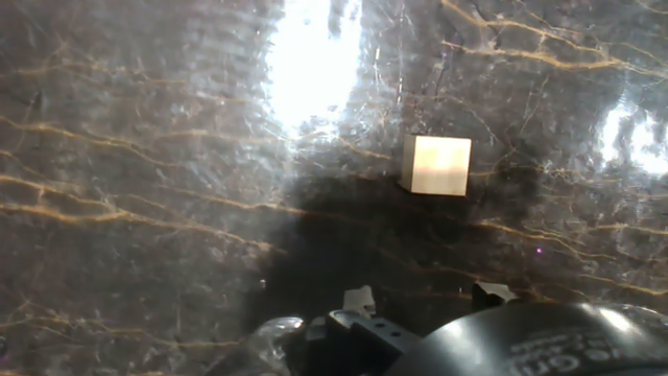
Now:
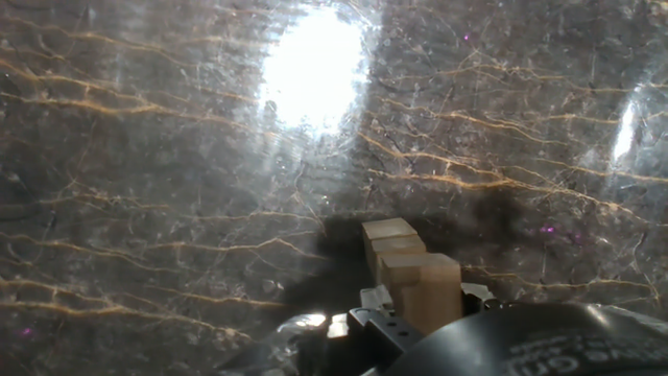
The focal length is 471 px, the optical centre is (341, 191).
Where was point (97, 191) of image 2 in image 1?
[55, 313]
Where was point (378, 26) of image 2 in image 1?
[397, 120]
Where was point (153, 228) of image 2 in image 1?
[123, 356]
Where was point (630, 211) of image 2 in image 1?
out of view
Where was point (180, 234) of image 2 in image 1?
[155, 363]
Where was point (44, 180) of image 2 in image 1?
out of view
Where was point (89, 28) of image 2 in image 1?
[43, 120]
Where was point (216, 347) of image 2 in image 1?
out of view
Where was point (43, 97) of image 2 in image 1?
out of view
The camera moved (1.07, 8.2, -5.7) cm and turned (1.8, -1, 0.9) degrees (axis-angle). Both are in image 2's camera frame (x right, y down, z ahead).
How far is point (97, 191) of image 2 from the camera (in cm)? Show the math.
In image 1: (55, 313)
Lens distortion: small
Without the rotation = (55, 313) rotated by (-1.8, 1, -0.9) degrees = (66, 332)
Parallax in y = 332 - 191 = 141 px
Pixels from centre = 332 - 191 = 141 px
Depth = (focal length * move down - pixels from centre * move ahead) / parallax = (471 * 8.2 - 141 * (-5.7)) / 141 = (3862.2 - (-803.7)) / 141 = 4665.9 / 141 = 33.1 cm
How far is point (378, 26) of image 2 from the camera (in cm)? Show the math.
In image 1: (397, 120)
Lens distortion: small
Without the rotation = (397, 120) rotated by (-1.8, 1, -0.9) degrees = (404, 134)
Parallax in y = 134 - 26 = 108 px
Pixels from centre = 134 - 191 = -57 px
Depth = (focal length * move down - pixels from centre * move ahead) / parallax = (471 * 8.2 - (-57) * (-5.7)) / 108 = (3862.2 - 324.9) / 108 = 3537.3 / 108 = 32.8 cm
